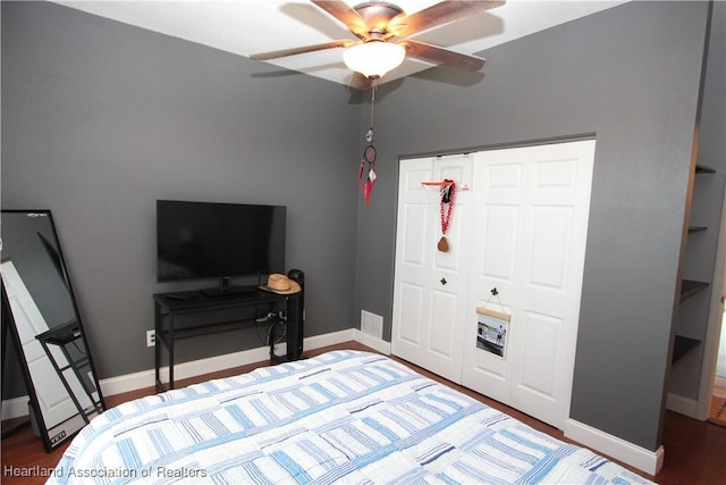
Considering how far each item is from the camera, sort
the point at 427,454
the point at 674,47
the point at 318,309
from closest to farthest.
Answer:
the point at 427,454, the point at 674,47, the point at 318,309

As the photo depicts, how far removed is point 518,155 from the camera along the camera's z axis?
2816 millimetres

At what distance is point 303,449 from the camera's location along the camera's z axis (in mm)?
1312

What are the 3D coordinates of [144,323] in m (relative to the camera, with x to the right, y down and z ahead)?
(-1.71, 0.63, 2.99)

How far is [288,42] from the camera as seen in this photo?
115 inches

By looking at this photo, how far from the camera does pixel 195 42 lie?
9.83ft

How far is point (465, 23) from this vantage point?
2531mm

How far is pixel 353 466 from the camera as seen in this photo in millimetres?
1239

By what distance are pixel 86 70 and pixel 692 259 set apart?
4628mm

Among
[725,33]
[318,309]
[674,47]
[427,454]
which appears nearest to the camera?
[427,454]

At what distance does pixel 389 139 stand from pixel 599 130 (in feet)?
6.16

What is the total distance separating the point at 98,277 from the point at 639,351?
142 inches

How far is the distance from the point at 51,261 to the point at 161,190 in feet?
2.80

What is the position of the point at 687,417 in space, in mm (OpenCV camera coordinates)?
(2496, 1342, 2928)

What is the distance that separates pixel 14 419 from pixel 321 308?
7.98 feet

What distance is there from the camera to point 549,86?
2604 millimetres

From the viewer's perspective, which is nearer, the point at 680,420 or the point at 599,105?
the point at 599,105

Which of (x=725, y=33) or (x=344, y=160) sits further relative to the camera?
(x=344, y=160)

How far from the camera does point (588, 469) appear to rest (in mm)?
1264

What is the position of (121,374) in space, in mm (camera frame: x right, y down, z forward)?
(-1843, 1006, 2914)

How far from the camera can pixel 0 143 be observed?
2379 mm

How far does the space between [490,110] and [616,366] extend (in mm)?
1959

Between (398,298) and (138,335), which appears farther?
(398,298)
